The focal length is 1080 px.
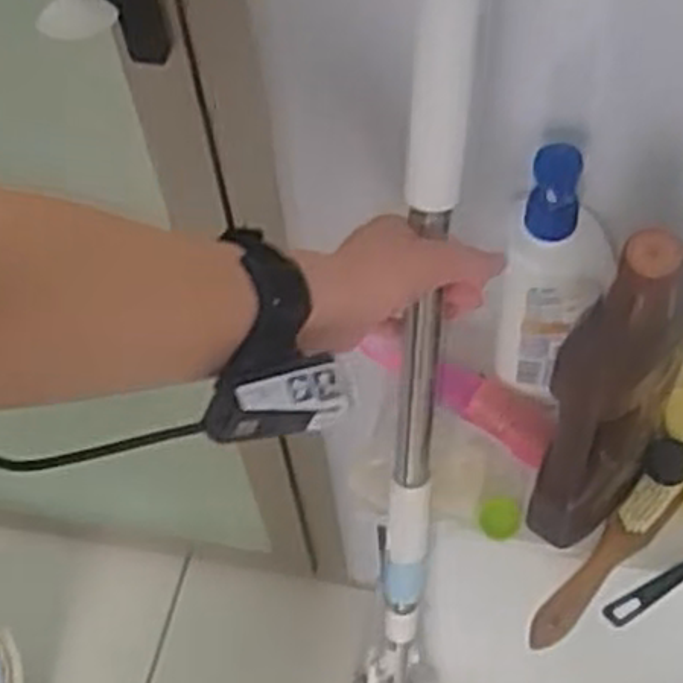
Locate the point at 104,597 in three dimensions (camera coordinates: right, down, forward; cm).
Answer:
(-32.5, 35.1, 148.1)

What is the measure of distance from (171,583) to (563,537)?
845 mm

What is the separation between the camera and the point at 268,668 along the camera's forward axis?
4.618ft

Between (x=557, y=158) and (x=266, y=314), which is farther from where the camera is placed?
(x=557, y=158)

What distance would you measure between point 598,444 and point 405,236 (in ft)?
0.731

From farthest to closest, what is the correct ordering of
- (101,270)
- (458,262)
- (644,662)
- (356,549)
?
(356,549) > (644,662) > (458,262) > (101,270)

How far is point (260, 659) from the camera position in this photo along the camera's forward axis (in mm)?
1417

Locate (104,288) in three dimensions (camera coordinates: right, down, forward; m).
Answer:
(-0.095, -0.021, 0.443)

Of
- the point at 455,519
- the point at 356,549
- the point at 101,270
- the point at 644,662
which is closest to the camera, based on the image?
the point at 101,270

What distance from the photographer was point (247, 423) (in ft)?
1.669

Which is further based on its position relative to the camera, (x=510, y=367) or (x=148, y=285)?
(x=510, y=367)

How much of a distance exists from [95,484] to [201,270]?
92.0 cm

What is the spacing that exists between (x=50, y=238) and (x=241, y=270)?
10.8 cm

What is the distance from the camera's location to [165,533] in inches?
57.73

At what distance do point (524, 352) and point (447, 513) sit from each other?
0.136 metres

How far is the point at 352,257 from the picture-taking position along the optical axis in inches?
23.19

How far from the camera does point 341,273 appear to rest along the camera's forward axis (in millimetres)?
575

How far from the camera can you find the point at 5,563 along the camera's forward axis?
1.509 metres

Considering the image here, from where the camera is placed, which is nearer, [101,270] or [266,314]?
[101,270]

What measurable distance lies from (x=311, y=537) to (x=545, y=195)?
87.6cm

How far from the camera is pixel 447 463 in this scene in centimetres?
83.3

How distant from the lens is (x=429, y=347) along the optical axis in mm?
681

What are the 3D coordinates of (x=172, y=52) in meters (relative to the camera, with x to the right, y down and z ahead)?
(-0.109, -0.186, 0.729)
